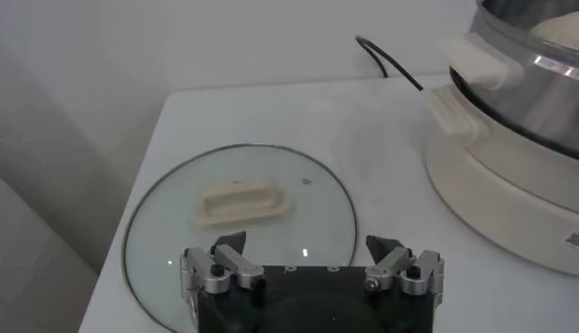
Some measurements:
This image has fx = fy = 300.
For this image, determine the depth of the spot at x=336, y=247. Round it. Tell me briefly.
The spot at x=336, y=247 is at a depth of 34 cm.
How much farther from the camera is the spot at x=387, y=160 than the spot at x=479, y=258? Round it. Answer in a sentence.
With the spot at x=479, y=258 set to zero depth, the spot at x=387, y=160 sits at 12 cm.
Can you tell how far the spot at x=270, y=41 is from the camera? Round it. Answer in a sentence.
The spot at x=270, y=41 lies at roughly 55 cm from the camera.
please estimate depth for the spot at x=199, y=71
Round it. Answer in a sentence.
The spot at x=199, y=71 lies at roughly 57 cm from the camera.
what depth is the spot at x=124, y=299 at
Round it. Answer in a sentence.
The estimated depth of the spot at x=124, y=299 from the camera is 30 cm.
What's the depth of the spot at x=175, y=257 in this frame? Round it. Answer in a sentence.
The camera is separated from the spot at x=175, y=257 by 33 cm.
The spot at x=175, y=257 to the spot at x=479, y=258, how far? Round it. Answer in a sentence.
The segment joining the spot at x=175, y=257 and the spot at x=479, y=258 has a length of 34 cm.
